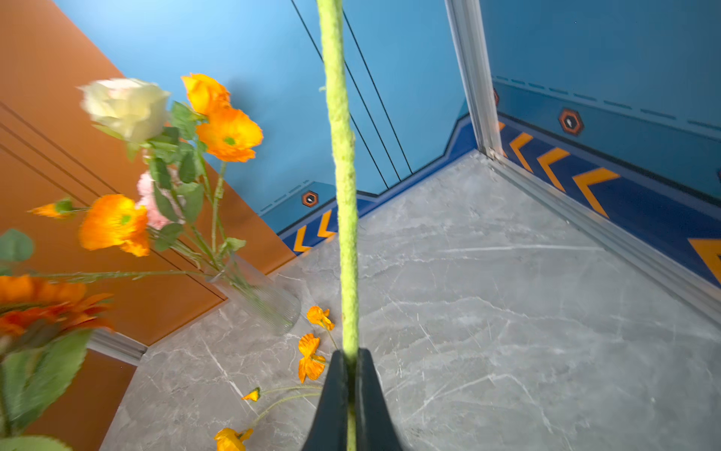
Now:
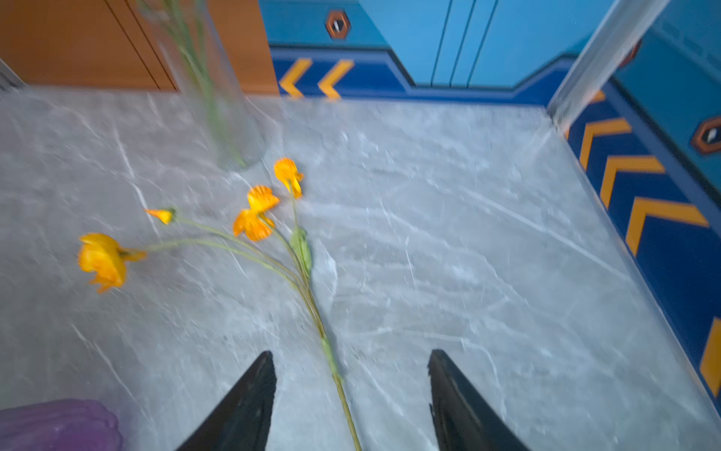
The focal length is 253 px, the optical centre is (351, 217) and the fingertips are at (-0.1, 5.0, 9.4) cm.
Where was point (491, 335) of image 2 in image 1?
[509, 359]
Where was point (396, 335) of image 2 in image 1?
[439, 400]
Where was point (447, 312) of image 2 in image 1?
[469, 358]
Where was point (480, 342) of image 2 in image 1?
[503, 370]
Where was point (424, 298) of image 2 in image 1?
[448, 357]
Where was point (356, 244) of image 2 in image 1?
[384, 340]
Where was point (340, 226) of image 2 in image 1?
[368, 333]
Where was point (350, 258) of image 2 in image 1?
[383, 355]
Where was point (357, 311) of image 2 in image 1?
[404, 396]
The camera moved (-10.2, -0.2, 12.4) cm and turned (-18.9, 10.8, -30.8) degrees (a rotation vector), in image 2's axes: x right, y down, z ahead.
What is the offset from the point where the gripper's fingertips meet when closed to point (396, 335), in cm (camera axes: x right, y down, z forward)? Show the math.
Same point in image 1: (439, 400)
Lens distortion: small, but non-square pixels can throw off triangulation
Estimated depth ≈ 28.0 cm
Right of the camera ≈ 5.0 cm
Down from the camera ≈ 12.1 cm
Offset = (right, down, depth) − fingertips = (5.0, 12.1, 28.0) − (-0.1, 5.0, 9.4) = (5.1, 7.1, 18.6) cm
Would the fingertips close on that exact spot? no
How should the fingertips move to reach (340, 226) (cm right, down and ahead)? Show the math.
Same point in image 1: (368, 333)
Lens distortion: small, but non-square pixels can throw off triangulation
Estimated depth ≈ 35.5 cm
Right of the camera ≈ -1.7 cm
Down from the camera ≈ 1.1 cm
Offset = (right, down, depth) − fingertips = (-1.7, 1.1, 35.5) − (-0.1, 5.0, 9.4) = (-1.6, -3.9, 26.1) cm
Would the fingertips close on that exact spot? no
